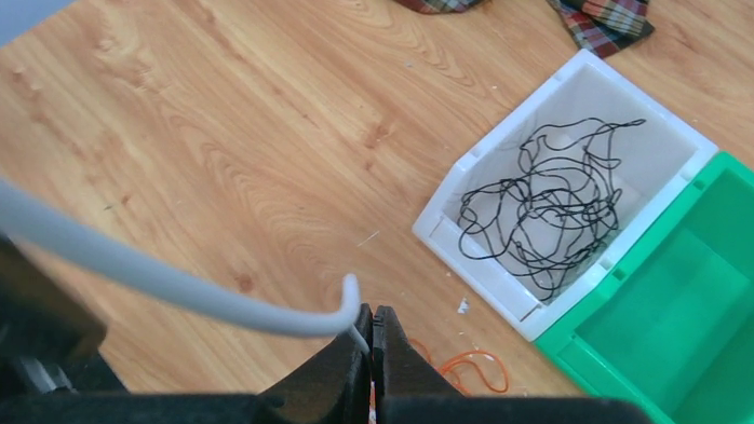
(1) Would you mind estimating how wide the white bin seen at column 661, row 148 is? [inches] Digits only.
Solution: 5
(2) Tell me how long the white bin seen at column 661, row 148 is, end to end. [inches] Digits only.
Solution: 7
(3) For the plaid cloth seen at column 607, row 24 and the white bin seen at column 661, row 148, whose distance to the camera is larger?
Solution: plaid cloth
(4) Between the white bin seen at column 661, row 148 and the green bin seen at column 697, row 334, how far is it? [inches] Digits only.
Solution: 6
